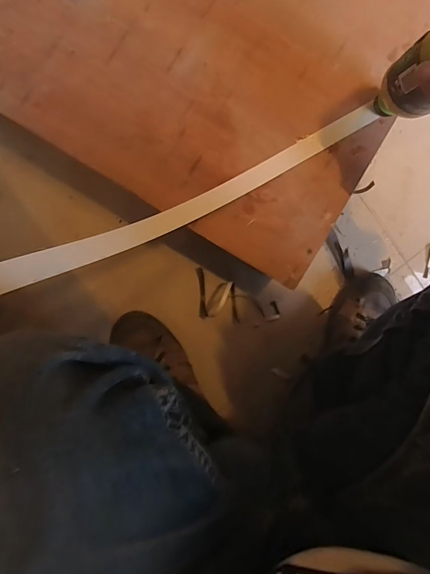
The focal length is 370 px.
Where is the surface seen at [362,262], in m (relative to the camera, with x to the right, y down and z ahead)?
(0.230, -0.041, 0.562)

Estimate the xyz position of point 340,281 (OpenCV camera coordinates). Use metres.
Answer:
(0.193, -0.011, 0.561)

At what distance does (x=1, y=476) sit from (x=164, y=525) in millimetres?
84

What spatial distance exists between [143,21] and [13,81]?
0.503 feet

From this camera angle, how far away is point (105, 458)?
16.4cm

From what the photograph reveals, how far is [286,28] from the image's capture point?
0.382 meters

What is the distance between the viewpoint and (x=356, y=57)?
391 mm

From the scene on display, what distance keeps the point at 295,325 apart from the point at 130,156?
13.40 inches

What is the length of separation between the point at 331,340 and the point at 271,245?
20.3 centimetres

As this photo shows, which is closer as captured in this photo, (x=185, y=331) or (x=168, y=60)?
(x=168, y=60)

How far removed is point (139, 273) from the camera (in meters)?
0.547

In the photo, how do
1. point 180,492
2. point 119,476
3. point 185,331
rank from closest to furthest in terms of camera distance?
point 119,476
point 180,492
point 185,331

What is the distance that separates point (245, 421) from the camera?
22.76 inches

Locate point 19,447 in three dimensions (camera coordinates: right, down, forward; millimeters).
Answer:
(-67, 53, 141)

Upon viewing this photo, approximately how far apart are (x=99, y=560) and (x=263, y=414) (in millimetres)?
441

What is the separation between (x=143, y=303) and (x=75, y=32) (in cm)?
35.5

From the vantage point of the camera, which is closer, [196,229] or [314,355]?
[196,229]

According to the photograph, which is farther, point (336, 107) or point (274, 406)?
point (274, 406)

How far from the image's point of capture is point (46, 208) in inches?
20.15

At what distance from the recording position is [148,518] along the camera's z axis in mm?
181

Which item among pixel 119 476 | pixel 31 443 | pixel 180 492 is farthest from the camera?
pixel 180 492

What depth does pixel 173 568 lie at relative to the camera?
0.207 m

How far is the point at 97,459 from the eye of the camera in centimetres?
16.1
